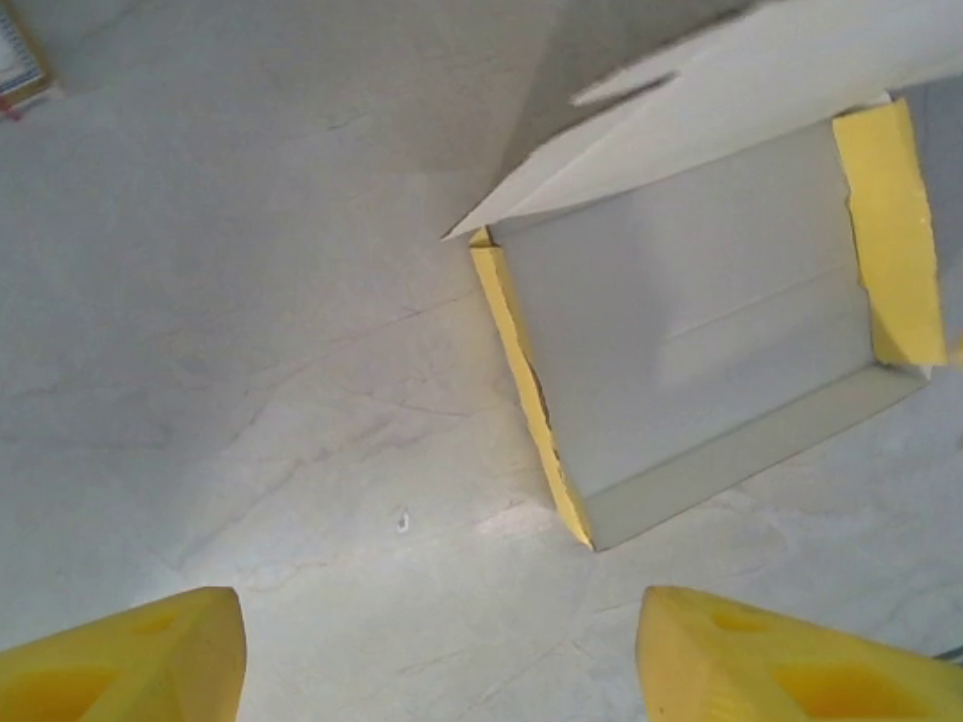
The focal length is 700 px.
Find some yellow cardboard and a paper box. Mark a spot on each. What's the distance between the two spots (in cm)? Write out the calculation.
Yellow cardboard: at (892, 216), depth ≈ 33.0 cm
Paper box: at (714, 296), depth ≈ 33.4 cm
Difference in the image plane ≈ 9.3 cm
Depth difference = 33.4 - 33.0 = 0.4 cm
Total distance = sqrt(difference in the image plane^2 + depth difference^2) = sqrt(9.3^2 + 0.4^2) = 9.3 cm
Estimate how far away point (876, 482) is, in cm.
38.3
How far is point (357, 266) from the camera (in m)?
0.28
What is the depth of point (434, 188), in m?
0.29
